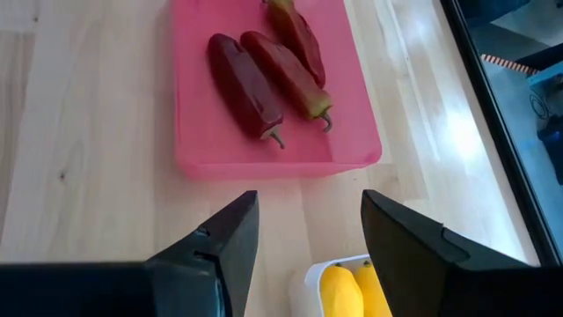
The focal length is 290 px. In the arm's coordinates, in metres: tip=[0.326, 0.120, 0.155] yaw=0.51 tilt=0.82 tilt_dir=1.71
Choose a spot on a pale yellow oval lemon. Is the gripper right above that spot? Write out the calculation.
Pale yellow oval lemon: pixel (340, 293)
Where the gripper would land: (224, 247)
Offset right in the picture ≈ 0.091 m
Offset up in the picture ≈ -0.037 m
Picture right, in the arm's axes = (cos(yaw), sin(yaw)) = (cos(0.51), sin(0.51)) = (0.873, 0.488)
Picture up, in the arm's axes = (-sin(yaw), cos(yaw)) = (-0.488, 0.873)
Move = offset right · picture right + offset up · picture up = 0.091 · (0.873, 0.488) + (-0.037) · (-0.488, 0.873) = (0.097, 0.012) m
New position = tip + move = (0.326, 0.120) + (0.097, 0.012) = (0.423, 0.132) m
Distance to move = √(0.097² + 0.012²) = 0.098 m
Lined up (within 0.02 m)? 0.098 ≥ 0.02, so no
